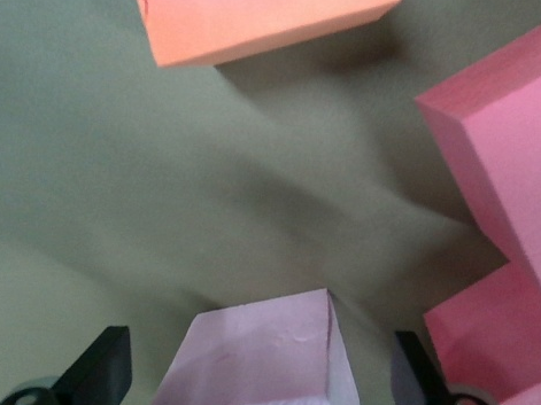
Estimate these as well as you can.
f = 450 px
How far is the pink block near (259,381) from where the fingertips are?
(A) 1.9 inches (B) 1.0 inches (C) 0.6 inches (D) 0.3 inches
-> B
